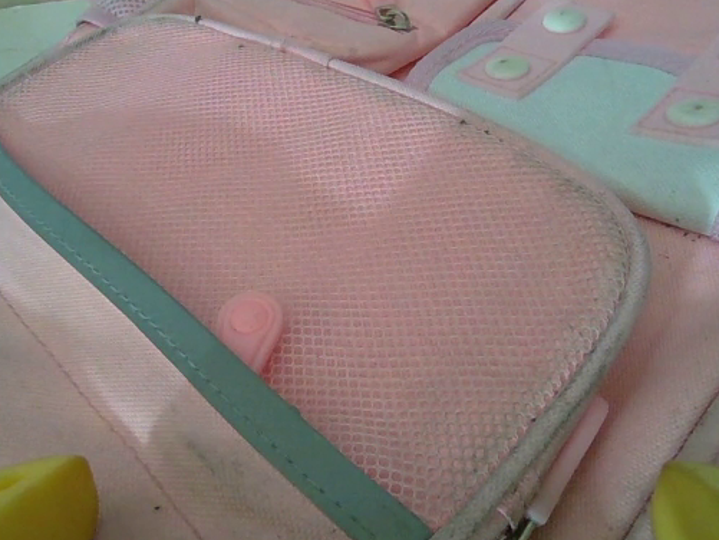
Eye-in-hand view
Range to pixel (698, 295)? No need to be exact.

about 122 mm

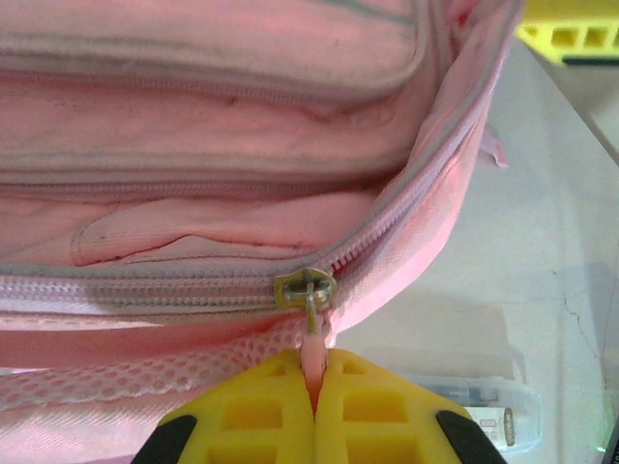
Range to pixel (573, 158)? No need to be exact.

about 371 mm

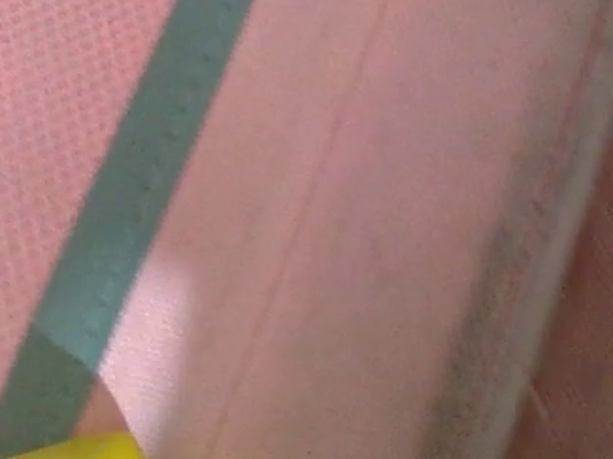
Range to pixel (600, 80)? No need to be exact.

about 91 mm

